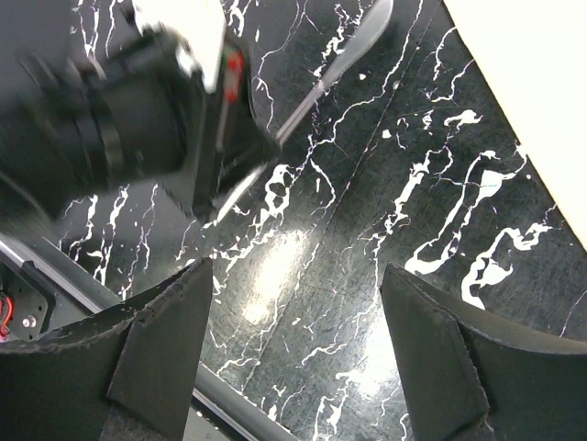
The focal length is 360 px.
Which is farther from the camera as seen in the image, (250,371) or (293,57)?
(250,371)

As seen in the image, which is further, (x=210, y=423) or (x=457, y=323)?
(x=210, y=423)

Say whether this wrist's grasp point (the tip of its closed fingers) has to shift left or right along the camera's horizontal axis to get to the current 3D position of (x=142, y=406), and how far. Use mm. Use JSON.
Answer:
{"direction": "left", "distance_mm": 35}

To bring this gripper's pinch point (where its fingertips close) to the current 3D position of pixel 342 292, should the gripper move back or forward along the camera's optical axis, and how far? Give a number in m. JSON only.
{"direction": "forward", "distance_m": 0.136}

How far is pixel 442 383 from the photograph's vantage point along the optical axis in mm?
86

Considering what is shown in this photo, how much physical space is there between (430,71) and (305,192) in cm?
12.8

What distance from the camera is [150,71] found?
0.15m

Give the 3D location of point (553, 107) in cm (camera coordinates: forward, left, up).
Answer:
(22.3, -16.1, 7.3)

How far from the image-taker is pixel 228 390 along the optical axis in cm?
32.9

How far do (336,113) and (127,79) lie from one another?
0.17m

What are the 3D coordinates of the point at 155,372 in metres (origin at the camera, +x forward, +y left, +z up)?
(0.092, 0.037, -0.038)

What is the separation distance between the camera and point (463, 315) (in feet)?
0.29

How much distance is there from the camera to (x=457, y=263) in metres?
0.25

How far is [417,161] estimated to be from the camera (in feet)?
0.86

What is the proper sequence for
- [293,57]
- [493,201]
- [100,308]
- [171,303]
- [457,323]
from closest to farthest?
[457,323] < [171,303] < [493,201] < [293,57] < [100,308]

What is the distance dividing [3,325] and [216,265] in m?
0.32

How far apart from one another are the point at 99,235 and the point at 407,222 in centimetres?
31.8

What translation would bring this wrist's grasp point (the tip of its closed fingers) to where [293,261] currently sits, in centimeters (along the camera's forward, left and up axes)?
(15.1, 0.1, -1.1)

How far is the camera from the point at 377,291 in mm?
275

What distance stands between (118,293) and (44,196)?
27.7cm

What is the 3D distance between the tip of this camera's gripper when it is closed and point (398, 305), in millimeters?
46

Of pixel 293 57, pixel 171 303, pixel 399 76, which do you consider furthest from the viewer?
pixel 293 57

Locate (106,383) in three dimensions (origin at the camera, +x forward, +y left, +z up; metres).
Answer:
(0.069, 0.037, -0.031)

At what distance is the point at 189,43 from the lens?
0.472 feet

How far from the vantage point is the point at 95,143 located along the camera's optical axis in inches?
5.57

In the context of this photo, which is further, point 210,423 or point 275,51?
point 210,423

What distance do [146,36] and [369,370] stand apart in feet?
0.86
